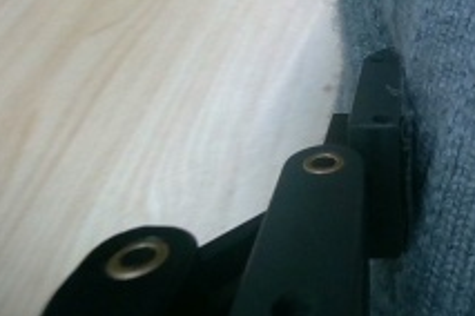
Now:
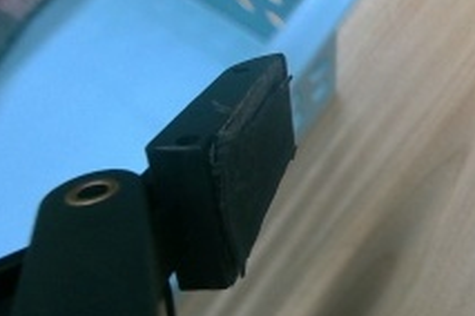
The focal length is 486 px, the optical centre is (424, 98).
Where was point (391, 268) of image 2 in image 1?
out of view
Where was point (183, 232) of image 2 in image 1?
on the gripper
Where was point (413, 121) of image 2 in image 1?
out of view
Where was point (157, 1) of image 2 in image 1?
out of view
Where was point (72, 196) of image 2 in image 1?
on the gripper
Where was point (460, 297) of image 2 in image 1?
out of view
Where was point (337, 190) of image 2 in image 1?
out of view
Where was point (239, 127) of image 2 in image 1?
on the gripper
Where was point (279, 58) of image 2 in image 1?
on the gripper
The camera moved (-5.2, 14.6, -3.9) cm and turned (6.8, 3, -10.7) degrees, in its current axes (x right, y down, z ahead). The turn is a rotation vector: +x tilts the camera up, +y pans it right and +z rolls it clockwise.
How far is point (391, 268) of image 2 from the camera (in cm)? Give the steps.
Same point in image 1: out of view, so can't triangulate
Depth by eye ≈ 16.9 cm
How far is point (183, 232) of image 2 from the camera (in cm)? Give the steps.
Same point in image 1: it moves with the camera, so can't triangulate
Depth by eye ≈ 7.1 cm
